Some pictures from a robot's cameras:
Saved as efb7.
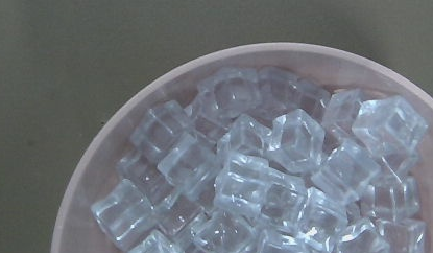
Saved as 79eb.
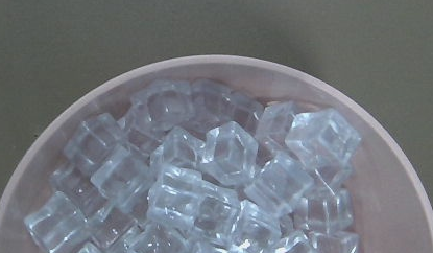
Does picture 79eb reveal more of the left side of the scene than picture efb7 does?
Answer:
no
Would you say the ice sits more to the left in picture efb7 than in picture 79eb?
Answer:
no
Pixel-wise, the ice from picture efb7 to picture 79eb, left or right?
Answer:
left
